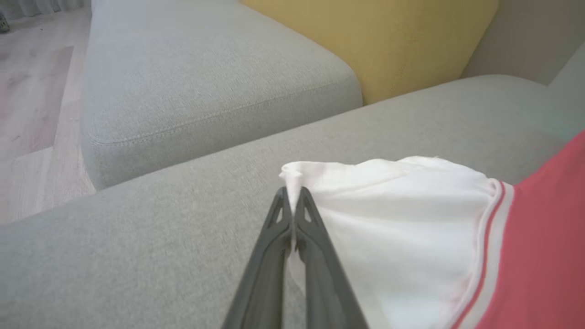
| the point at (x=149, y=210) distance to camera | 19.8 cm |
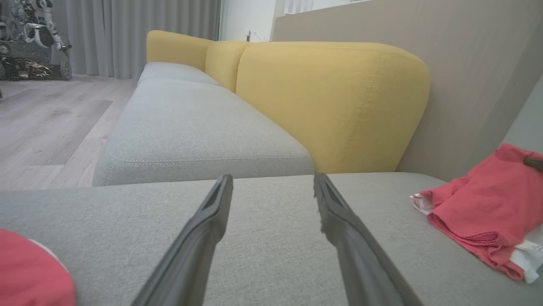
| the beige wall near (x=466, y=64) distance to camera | 58.4 cm |
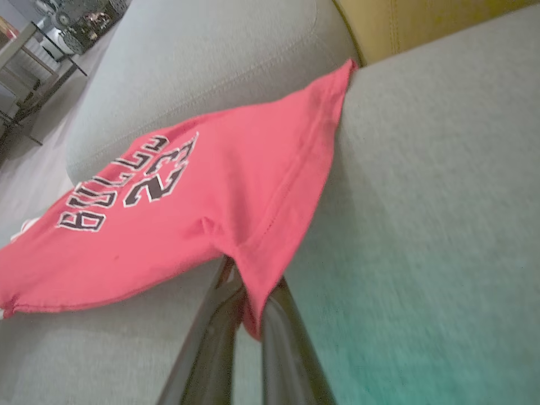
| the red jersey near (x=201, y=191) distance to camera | 18.0 cm |
